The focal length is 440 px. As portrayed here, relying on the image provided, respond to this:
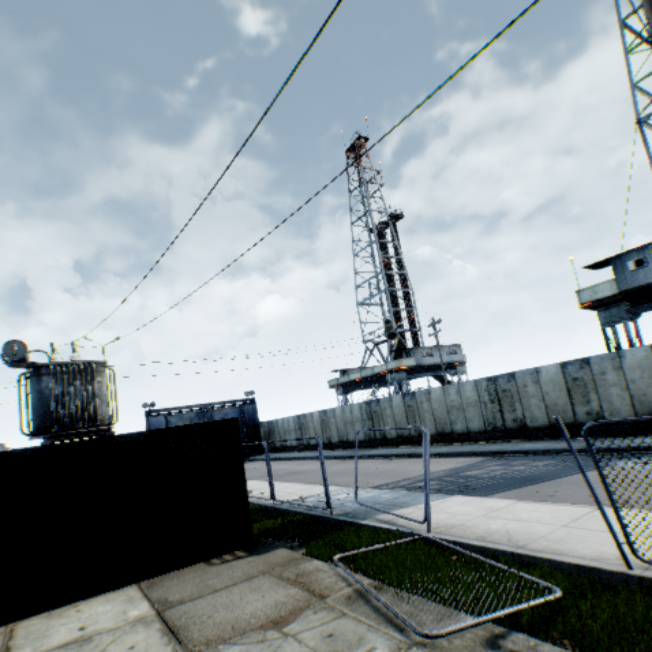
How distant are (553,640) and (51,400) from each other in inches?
707

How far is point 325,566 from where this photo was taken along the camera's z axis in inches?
305

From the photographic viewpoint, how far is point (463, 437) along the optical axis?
24653 mm

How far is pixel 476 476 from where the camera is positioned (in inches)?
593

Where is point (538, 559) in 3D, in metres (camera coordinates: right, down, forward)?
(3.32, 3.69, 6.64)

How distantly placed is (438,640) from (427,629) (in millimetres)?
285

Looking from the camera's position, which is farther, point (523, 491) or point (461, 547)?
point (523, 491)

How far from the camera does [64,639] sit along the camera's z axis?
6431mm

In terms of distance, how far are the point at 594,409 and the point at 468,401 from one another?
22.0ft

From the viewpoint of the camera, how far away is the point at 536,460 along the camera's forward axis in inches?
644

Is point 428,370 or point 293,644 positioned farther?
point 428,370

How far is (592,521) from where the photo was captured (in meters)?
7.82

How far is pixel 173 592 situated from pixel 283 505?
23.3 feet

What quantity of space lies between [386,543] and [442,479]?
8017 millimetres

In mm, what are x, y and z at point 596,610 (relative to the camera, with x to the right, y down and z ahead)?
(3011, 3178, 4687)

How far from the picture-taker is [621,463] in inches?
528

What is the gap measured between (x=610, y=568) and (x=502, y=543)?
6.20 ft

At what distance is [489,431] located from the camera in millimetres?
23243

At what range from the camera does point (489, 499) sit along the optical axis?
1068 cm

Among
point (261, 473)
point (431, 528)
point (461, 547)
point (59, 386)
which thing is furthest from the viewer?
point (261, 473)

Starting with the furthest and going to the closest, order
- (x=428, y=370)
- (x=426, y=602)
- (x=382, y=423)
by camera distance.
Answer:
(x=428, y=370), (x=382, y=423), (x=426, y=602)

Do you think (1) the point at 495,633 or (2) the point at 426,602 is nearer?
(1) the point at 495,633

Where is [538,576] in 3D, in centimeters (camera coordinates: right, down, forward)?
(295, 351, 590)
